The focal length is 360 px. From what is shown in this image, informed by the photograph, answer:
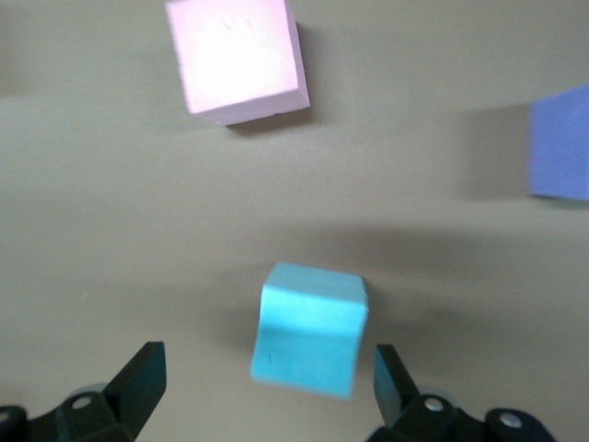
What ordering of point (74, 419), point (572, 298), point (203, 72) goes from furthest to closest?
point (572, 298) > point (203, 72) > point (74, 419)

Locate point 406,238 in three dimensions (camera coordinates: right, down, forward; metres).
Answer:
(0.078, 0.011, 0.255)

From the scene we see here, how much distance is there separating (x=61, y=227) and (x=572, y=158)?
14.07 inches

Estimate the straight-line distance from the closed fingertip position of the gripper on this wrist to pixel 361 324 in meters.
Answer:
0.064

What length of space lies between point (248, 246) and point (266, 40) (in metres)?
0.143

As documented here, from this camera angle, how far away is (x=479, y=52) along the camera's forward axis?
9.09 inches

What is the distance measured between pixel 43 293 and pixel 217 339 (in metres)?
0.157

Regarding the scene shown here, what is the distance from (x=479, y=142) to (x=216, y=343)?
246 millimetres

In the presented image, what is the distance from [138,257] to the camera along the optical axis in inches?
11.22

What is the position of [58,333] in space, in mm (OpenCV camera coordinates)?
(-206, 96, 305)

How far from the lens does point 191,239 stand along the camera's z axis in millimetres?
277

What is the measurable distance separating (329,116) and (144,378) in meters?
0.195

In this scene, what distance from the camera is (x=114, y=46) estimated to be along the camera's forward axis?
0.263m

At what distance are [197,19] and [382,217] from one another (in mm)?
170

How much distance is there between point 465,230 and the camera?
0.248 metres

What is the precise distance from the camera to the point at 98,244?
0.944 feet

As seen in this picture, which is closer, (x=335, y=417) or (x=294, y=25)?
(x=294, y=25)

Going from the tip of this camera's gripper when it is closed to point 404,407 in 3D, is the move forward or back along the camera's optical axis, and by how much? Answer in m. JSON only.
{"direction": "back", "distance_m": 0.052}

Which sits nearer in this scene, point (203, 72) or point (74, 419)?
point (74, 419)

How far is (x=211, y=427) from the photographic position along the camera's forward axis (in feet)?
0.980

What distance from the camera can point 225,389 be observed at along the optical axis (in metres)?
0.292

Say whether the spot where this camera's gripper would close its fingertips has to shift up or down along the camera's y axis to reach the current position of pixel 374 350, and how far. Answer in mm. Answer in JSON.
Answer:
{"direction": "down", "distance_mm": 38}

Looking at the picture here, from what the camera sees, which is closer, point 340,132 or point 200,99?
point 200,99

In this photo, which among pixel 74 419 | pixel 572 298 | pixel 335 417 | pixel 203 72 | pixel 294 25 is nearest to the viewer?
pixel 74 419

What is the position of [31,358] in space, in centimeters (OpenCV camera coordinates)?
(-23.4, 12.0, 31.2)

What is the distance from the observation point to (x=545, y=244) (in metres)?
0.242

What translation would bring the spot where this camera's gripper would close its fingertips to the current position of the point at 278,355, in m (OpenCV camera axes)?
(0.000, 0.021, 0.051)
